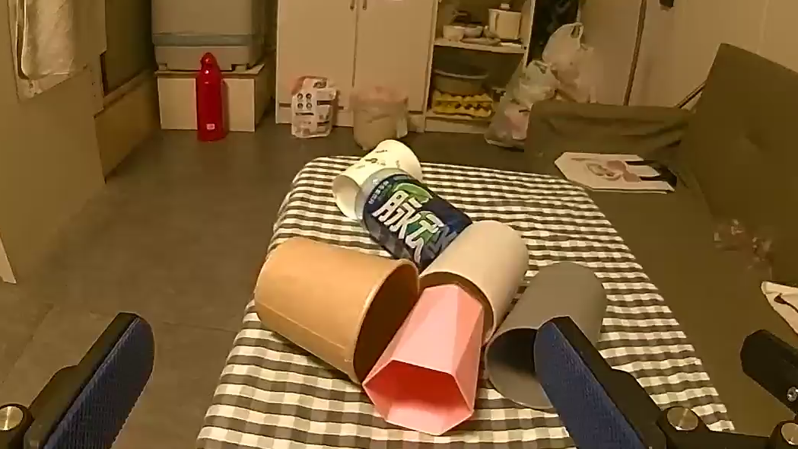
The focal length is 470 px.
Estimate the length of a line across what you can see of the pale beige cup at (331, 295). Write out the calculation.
Real size ≈ 7.5 cm
Edge pixels: (300, 346), (359, 251)
Apparent size = sqrt((359 - 300)^2 + (346 - 251)^2) = 112 px
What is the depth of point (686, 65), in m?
1.29
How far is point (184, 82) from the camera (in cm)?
201.4
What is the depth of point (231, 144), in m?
2.00
